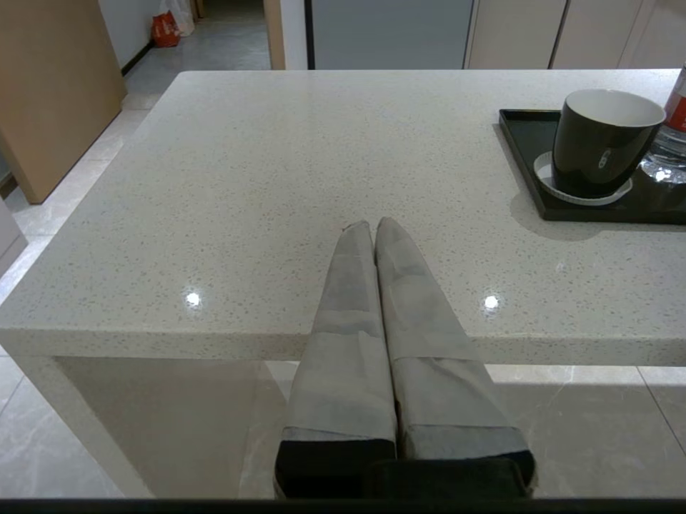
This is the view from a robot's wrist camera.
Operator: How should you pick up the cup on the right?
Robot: Grip it gently around its sides and lift it slowly, keeping it upright in case there is liquid in it.
Operator: Of the point at x=533, y=31 and the mug at x=600, y=138, which sits deeper in the scene?
Robot: The point at x=533, y=31
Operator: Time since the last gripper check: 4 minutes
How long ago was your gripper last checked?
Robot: My gripper was last checked 4 minutes ago.
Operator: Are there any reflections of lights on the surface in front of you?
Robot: Yes, two bright spots
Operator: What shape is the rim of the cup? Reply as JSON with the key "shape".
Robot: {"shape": "round"}
